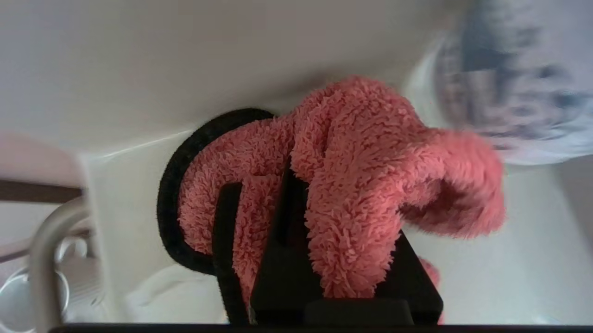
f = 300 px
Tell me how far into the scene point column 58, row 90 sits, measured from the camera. Estimated at 11.2 cm.
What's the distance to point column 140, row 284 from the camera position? Point column 140, row 284 sits about 15.2 cm away.
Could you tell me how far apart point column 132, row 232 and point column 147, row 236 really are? Roughly 0.8 cm.
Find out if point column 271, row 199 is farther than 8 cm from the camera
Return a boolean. True
